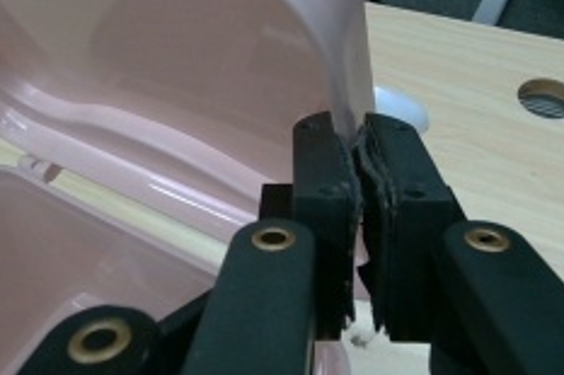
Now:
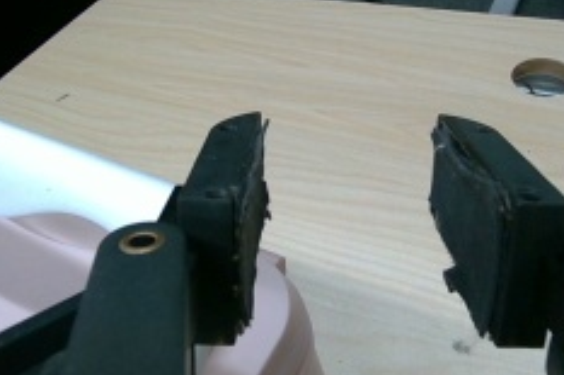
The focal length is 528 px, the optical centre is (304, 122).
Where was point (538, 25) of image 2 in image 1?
[545, 44]
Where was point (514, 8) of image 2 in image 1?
[501, 10]
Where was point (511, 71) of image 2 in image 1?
[518, 89]
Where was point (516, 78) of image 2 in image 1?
[521, 97]
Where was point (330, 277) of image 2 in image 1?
hidden
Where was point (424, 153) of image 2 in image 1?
hidden
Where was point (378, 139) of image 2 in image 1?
hidden
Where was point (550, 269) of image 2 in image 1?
on the gripper
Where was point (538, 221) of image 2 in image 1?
on the gripper
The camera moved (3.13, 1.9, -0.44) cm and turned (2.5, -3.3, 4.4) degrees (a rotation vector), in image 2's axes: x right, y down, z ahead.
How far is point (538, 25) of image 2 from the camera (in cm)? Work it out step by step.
Match in image 1: (545, 44)
Lens distortion: small
Without the rotation = (545, 44) rotated by (-2.5, 3.3, -4.4) degrees = (575, 46)
Parallax in x = 575 - 538 = 37 px
Pixels from centre = 575 - 304 = 271 px
Depth = (focal length * move right - pixels from centre * move ahead) / parallax = (528 * 3.13 - 271 * (-0.44)) / 37 = (1652.64 - (-119.24)) / 37 = 1771.88 / 37 = 47.9 cm
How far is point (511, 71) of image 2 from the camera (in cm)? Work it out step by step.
Match in image 1: (518, 89)
Lens distortion: small
Without the rotation = (518, 89) rotated by (-2.5, 3.3, -4.4) degrees = (551, 94)
Parallax in x = 551 - 511 = 40 px
Pixels from centre = 551 - 304 = 247 px
Depth = (focal length * move right - pixels from centre * move ahead) / parallax = (528 * 3.13 - 247 * (-0.44)) / 40 = (1652.64 - (-108.68)) / 40 = 1761.32 / 40 = 44.0 cm
